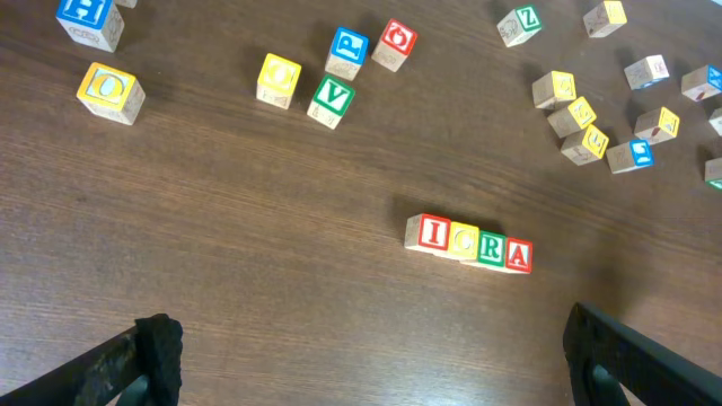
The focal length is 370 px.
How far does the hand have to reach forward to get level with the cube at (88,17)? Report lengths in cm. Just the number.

23.3

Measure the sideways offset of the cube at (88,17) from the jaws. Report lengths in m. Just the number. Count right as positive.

-0.203

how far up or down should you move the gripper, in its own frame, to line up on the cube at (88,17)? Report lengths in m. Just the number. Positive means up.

0.078

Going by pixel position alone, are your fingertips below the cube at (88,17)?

yes

